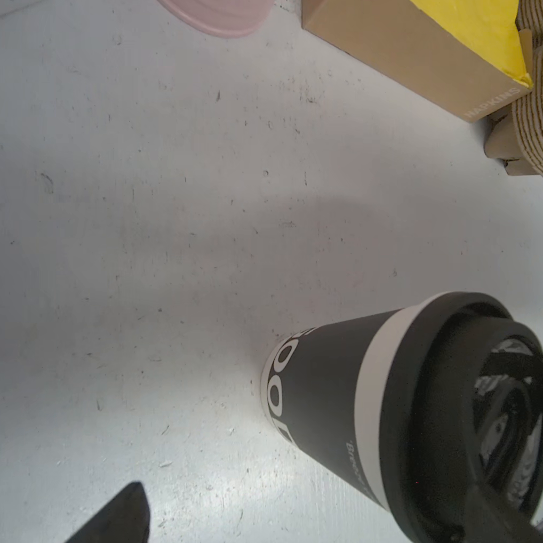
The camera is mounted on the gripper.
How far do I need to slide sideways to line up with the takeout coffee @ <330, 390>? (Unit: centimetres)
1.3 centimetres to the right

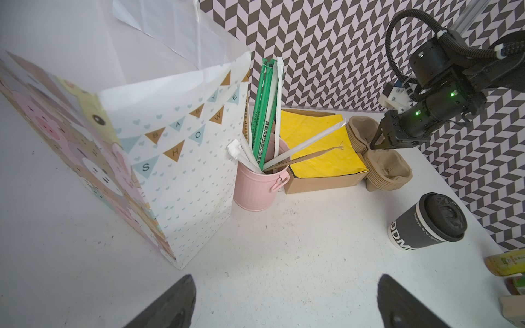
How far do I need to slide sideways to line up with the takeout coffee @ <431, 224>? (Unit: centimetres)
27.2 centimetres to the right

